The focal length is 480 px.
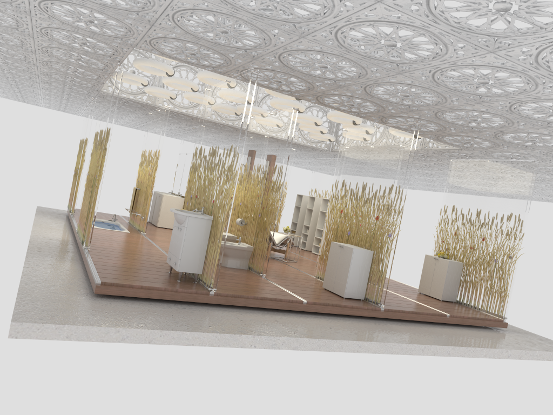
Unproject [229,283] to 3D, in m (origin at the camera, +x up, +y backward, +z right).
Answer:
(-0.99, -6.24, -0.61)

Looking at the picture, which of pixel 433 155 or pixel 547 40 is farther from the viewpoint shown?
pixel 433 155

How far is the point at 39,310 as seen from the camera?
4.19m

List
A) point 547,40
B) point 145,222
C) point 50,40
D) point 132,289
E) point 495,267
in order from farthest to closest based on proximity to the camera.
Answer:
1. point 145,222
2. point 495,267
3. point 50,40
4. point 132,289
5. point 547,40

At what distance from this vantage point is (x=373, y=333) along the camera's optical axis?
19.0 feet

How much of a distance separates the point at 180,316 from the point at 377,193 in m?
3.56

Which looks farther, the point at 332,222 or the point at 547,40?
the point at 332,222

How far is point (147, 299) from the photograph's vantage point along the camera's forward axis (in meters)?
5.29

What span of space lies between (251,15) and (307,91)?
2.53 m

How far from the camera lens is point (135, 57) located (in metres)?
11.0

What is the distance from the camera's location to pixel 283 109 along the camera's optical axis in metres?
7.51

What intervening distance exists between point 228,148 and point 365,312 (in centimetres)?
285

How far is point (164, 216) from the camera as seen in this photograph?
1148cm

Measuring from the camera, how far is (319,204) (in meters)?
12.9

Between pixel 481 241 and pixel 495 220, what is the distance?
44 cm

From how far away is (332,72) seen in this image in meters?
5.66

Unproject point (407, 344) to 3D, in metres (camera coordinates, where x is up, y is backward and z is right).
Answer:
(-1.59, -5.58, 1.53)

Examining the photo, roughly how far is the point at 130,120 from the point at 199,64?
9.72m

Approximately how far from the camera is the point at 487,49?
4.11m

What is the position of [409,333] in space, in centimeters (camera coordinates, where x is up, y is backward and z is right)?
(-161, -613, 170)

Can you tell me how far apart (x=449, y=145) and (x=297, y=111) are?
3298mm

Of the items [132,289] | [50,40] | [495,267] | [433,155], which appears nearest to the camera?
[132,289]
